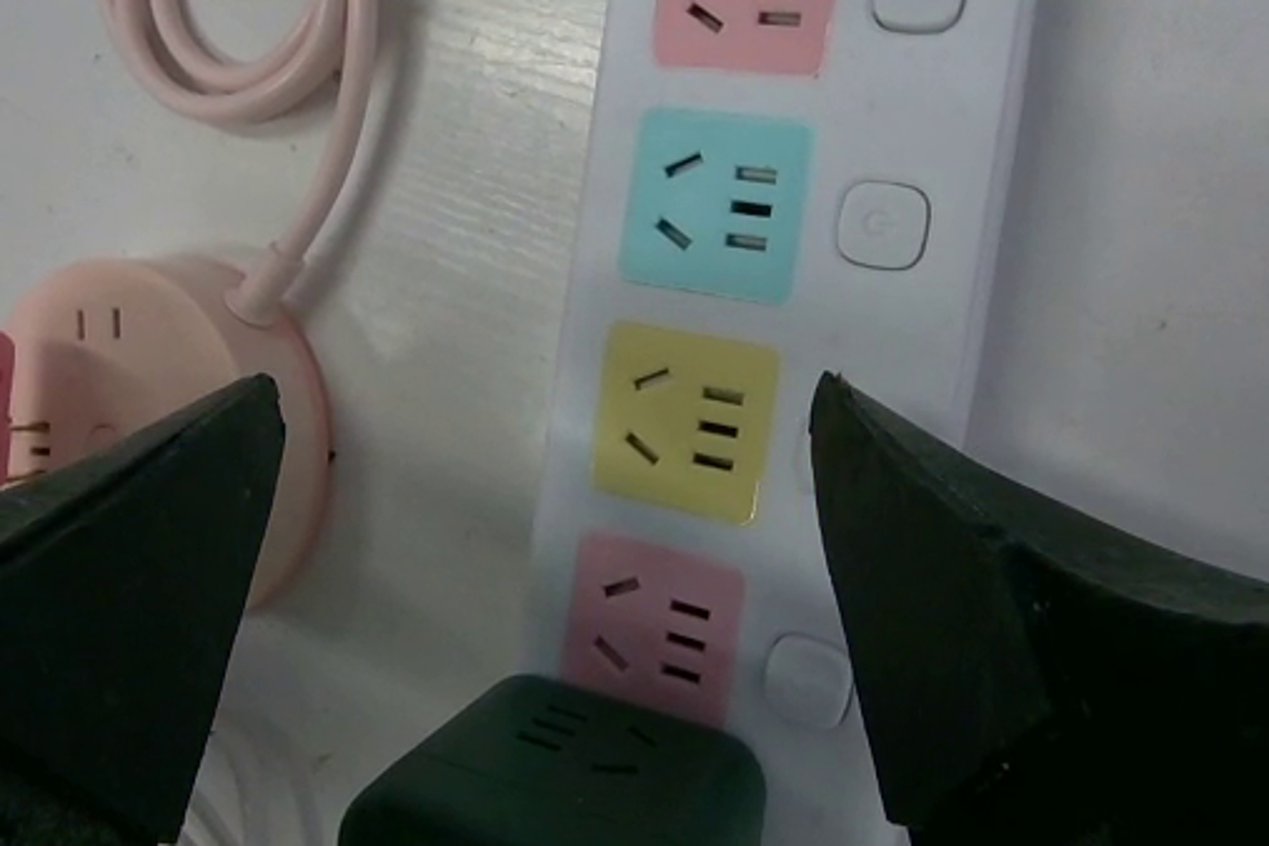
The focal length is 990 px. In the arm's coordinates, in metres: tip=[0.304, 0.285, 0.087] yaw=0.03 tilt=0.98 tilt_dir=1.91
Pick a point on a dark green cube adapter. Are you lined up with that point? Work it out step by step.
Dark green cube adapter: at (551, 787)
Where the gripper would land if it went straight down: (647, 385)
Gap right in the picture: about -0.003 m
Gap up in the picture: about -0.062 m
Picture right, in the arm's axes = (cos(yaw), sin(yaw)) = (cos(0.03), sin(0.03)) = (1.000, 0.030)
Picture up, in the arm's axes = (-sin(yaw), cos(yaw)) = (-0.030, 1.000)
Move = gap right * picture right + gap up * picture up = -0.003 * (1.000, 0.030) + (-0.062) * (-0.030, 1.000) = (-0.001, -0.062) m
New position = tip + move = (0.304, 0.285) + (-0.001, -0.062) = (0.303, 0.223) m
Distance to move = sqrt((-0.001)^2 + (-0.062)^2) = 0.062 m
Lined up (within 0.02 m)? 0.062 >= 0.02, so no
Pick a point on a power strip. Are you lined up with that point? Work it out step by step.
Power strip: at (819, 23)
Where the gripper would land if it went straight down: (647, 385)
Gap right in the picture: about 0.034 m
Gap up in the picture: about 0.065 m
Picture right, in the arm's axes = (cos(yaw), sin(yaw)) = (cos(0.03), sin(0.03)) = (1.000, 0.030)
Picture up, in the arm's axes = (-sin(yaw), cos(yaw)) = (-0.030, 1.000)
Move = gap right * picture right + gap up * picture up = 0.034 * (1.000, 0.030) + 0.065 * (-0.030, 1.000) = (0.032, 0.066) m
New position = tip + move = (0.304, 0.285) + (0.032, 0.066) = (0.336, 0.351) m
Distance to move = sqrt(0.032^2 + 0.066^2) = 0.073 m
Lined up (within 0.02 m)? 0.073 >= 0.02, so no
